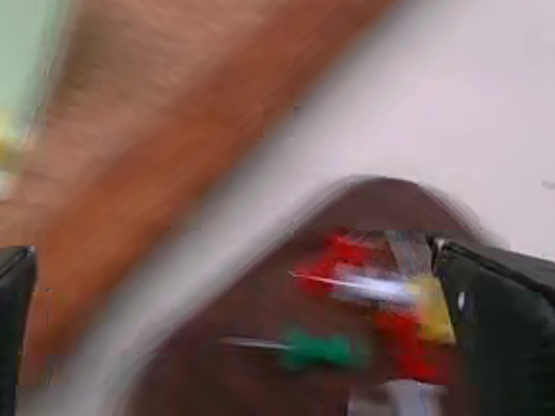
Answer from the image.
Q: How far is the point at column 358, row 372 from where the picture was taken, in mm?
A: Approximately 146 millimeters
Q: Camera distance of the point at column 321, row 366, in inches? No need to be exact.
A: Approximately 6 inches
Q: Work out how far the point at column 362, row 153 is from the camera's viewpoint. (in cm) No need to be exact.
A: Approximately 18 centimeters
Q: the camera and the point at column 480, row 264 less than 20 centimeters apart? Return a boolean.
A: True
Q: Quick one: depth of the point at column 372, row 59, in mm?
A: Approximately 189 millimeters
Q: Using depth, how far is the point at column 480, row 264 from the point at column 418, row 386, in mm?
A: Approximately 56 millimeters
